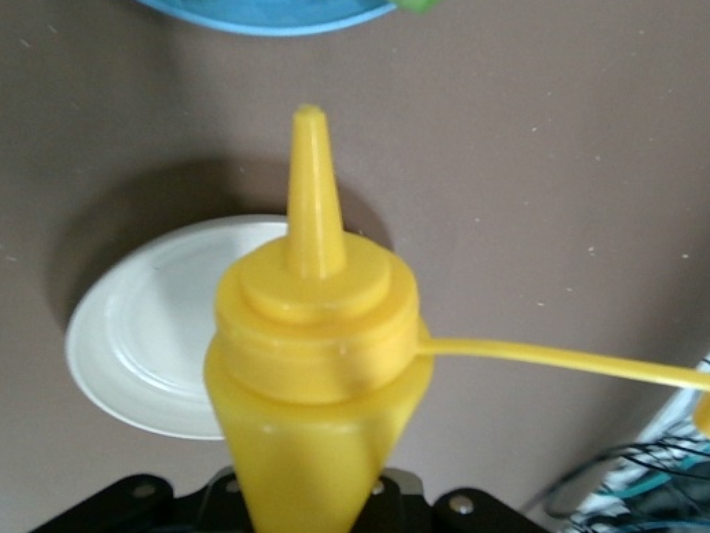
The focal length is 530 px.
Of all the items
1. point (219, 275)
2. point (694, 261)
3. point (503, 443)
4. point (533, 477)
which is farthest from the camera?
point (533, 477)

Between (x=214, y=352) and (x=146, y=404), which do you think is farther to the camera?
(x=146, y=404)

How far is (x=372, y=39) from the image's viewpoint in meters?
0.233

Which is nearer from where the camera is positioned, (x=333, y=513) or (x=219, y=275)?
(x=333, y=513)

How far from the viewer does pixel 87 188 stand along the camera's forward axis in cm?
24.8

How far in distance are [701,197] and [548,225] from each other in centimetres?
12.3

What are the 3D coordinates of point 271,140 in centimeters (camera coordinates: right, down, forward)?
(-4.0, -6.0, 25.5)

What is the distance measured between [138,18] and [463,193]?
0.623 ft

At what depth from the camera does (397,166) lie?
11.25 inches

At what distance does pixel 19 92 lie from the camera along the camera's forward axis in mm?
213

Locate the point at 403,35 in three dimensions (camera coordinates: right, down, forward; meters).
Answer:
(0.022, -0.104, 0.235)

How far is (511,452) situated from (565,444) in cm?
8.0

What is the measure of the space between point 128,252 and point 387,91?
0.156m

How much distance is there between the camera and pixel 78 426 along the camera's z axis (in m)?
0.377

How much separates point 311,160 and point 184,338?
10.43 inches

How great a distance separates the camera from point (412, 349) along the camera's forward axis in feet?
0.340

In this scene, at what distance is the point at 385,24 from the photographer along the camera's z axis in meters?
0.229

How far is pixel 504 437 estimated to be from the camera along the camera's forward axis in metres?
0.586

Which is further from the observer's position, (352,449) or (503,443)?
(503,443)

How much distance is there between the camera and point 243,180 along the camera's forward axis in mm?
266

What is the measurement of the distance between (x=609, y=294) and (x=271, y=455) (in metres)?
0.404

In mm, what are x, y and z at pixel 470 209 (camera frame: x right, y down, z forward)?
(71, -35, 323)

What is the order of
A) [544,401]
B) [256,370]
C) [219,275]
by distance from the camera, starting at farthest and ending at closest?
[544,401], [219,275], [256,370]
